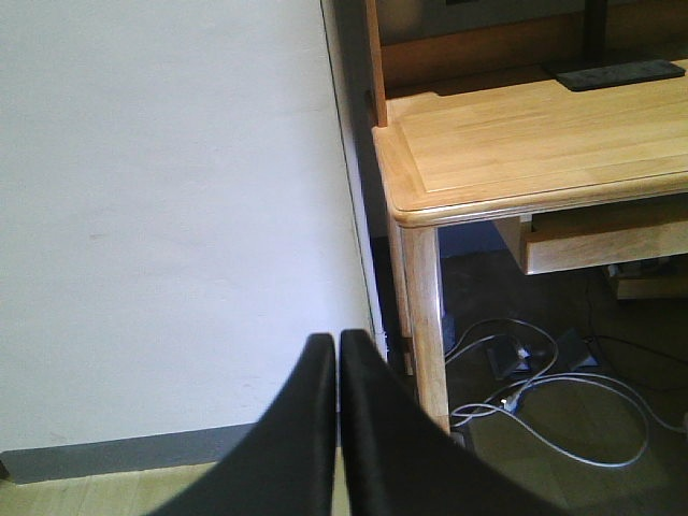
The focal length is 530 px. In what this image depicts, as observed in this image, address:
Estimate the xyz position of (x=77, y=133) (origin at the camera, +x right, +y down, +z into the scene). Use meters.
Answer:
(-0.402, -0.160, 0.847)

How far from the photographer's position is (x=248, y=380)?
1119 mm

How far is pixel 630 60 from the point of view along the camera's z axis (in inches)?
35.68

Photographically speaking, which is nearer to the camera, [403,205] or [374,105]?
[403,205]

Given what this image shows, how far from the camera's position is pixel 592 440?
116.2 centimetres

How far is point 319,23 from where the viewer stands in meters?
0.766

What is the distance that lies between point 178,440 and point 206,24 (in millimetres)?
897

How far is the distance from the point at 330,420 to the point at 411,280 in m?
0.576

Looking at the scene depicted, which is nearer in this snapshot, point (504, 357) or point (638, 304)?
point (504, 357)

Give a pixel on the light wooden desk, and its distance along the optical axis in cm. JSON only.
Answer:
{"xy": [515, 149], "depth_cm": 68.5}

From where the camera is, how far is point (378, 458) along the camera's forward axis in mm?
70

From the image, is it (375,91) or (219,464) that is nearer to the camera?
(219,464)

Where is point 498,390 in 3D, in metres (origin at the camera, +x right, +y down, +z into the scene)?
(0.405, 0.380, 1.311)

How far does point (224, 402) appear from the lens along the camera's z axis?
1.152 m

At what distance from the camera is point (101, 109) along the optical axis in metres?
0.826

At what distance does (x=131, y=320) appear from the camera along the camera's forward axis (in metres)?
1.039

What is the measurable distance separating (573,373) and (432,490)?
1427 mm

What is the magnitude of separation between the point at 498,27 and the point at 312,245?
0.520 m
